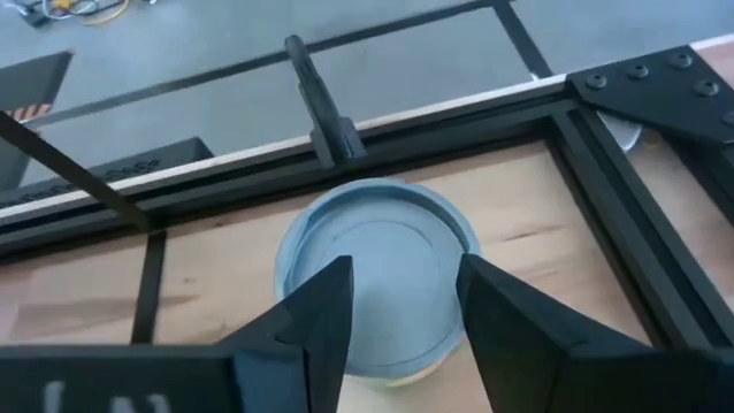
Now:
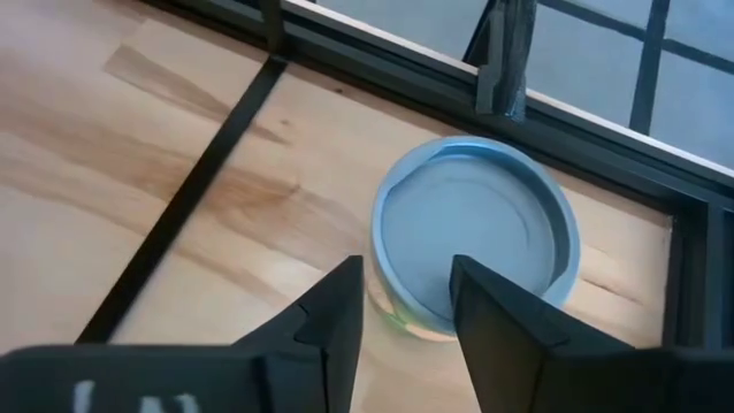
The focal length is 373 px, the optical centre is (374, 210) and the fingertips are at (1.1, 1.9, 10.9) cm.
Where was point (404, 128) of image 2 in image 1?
[285, 218]
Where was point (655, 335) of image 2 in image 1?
[591, 243]
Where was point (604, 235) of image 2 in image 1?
[496, 191]
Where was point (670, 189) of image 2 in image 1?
[517, 123]
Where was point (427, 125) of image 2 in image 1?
[301, 204]
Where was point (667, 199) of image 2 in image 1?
[527, 130]
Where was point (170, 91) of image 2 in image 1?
[80, 317]
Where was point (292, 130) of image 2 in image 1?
[196, 283]
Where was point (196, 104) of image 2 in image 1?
[106, 315]
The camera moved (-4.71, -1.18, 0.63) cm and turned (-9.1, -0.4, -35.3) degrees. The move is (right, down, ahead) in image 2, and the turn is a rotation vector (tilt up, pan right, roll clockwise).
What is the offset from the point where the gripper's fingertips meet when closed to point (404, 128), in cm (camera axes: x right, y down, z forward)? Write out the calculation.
Match in image 1: (285, 218)
Lens distortion: small
Corrected for the turn = (285, 218) rotated by (9.1, 0.4, 35.3) degrees = (316, 109)
Shift in x = 316 - 404 = -88 px
Pixels from centre = 316 - 374 = -58 px
Depth = (focal length * move right - pixels from centre * move ahead) / shift = (373 * (-4.71) - (-58) * 0.63) / (-88) = (-1756.83 - (-36.54)) / (-88) = -1720.29 / (-88) = 19.5 cm
Right of the camera = (x - centre x) * depth / focal length = (404 - 374) * 19.5 / 373 = 1.6 cm
Down from the camera = (y - centre y) * depth / focal length = (128 - 210) * 19.5 / 373 = -4.3 cm
From the fingertips = (right, down, depth) - fingertips = (1.6, -4.3, 19.5) - (1.1, 1.9, 10.9) = (0.5, -6.2, 8.6) cm
If I closed now, would that point be between the fingertips? no
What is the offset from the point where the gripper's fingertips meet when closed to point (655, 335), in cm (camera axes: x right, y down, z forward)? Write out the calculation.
Match in image 1: (591, 243)
Lens distortion: small
Corrected for the turn = (591, 243) rotated by (9.1, 0.4, 35.3) degrees = (548, 305)
Shift in x = 548 - 655 = -107 px
Pixels from centre = 548 - 374 = 174 px
Depth = (focal length * move right - pixels from centre * move ahead) / shift = (373 * (-4.71) - 174 * 0.63) / (-107) = (-1756.83 - 109.62) / (-107) = -1866.45 / (-107) = 17.4 cm
Right of the camera ~ 13.3 cm
Down from the camera ~ 6.0 cm
From the fingertips = (right, down, depth) - fingertips = (13.3, 6.0, 17.4) - (1.1, 1.9, 10.9) = (12.2, 4.1, 6.5) cm
If I closed now, would that point be between the fingertips? no
